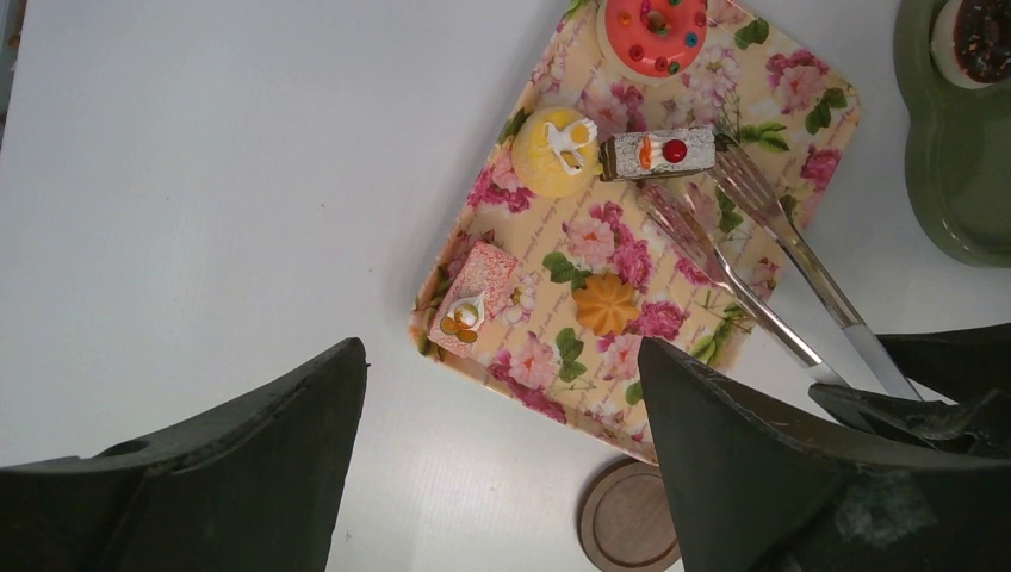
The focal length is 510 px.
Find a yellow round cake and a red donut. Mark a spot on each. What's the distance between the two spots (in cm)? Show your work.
Yellow round cake: at (556, 149), depth: about 29.8 cm
Red donut: at (651, 30), depth: about 30.7 cm
Gap across the image: about 9.5 cm
Depth gap = 30.7 - 29.8 = 0.9 cm
Distance = sqrt(gap across the image^2 + depth gap^2) = sqrt(9.5^2 + 0.9^2) = 9.5 cm
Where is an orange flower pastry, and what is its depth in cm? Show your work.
Pixel: (605, 300)
Edge pixels: (577, 310), (635, 299)
Size in the image = sqrt((635 - 577)^2 + (310 - 299)^2) = 59 px
Physical size: about 4.0 cm
Depth = focal length * physical size / size in the image = 510 * 4.0 / 59 = 34.6 cm
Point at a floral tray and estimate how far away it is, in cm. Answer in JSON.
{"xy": [756, 86], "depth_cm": 34.9}
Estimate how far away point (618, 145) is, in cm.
29.9
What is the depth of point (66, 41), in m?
0.283
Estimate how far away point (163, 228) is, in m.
0.299
